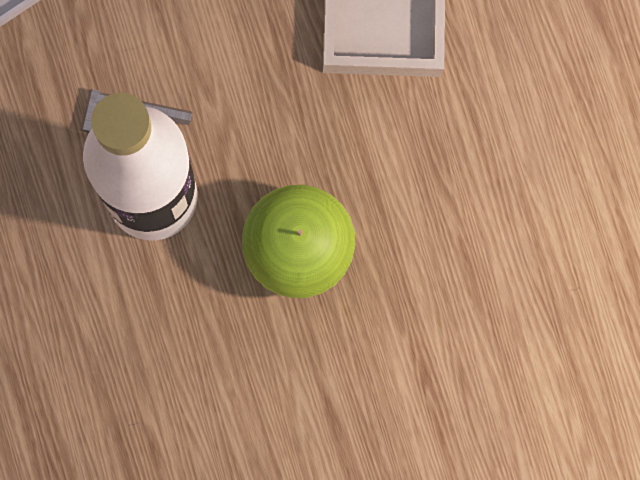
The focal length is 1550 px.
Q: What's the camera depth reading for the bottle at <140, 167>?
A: 85.1 cm.
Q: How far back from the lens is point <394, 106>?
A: 104.4 cm.
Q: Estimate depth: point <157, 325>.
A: 101.8 cm.
